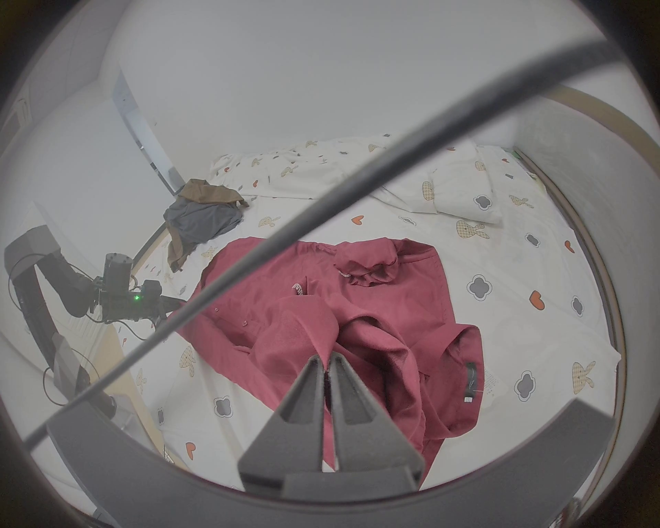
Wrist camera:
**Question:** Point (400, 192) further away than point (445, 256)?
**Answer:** Yep.

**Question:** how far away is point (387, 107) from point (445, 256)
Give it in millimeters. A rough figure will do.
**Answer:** 830

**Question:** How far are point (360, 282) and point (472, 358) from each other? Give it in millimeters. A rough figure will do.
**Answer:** 231

